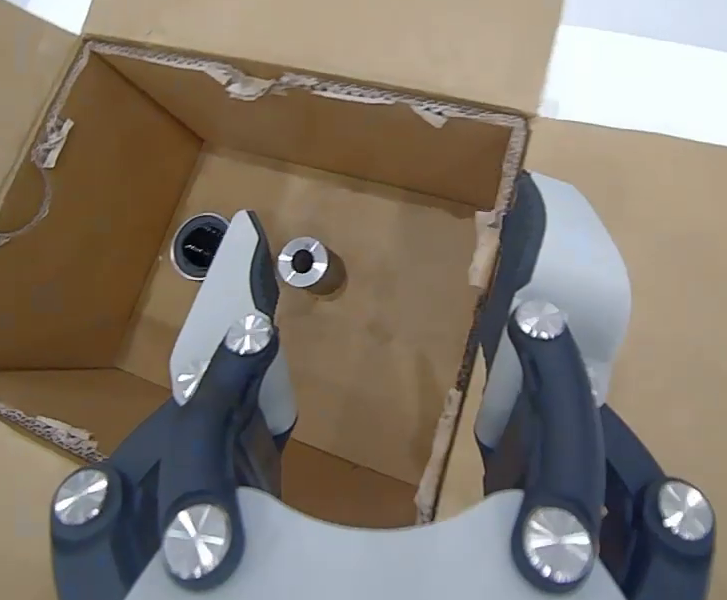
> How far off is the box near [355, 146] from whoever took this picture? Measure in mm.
That's 331 millimetres.
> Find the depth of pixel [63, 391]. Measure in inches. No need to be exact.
The camera is 13 inches from pixel [63, 391].
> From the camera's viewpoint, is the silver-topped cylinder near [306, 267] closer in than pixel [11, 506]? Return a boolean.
False
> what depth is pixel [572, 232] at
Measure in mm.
About 88 millimetres.
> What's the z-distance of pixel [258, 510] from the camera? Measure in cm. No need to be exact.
7 centimetres, roughly.
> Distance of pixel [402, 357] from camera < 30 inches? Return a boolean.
True
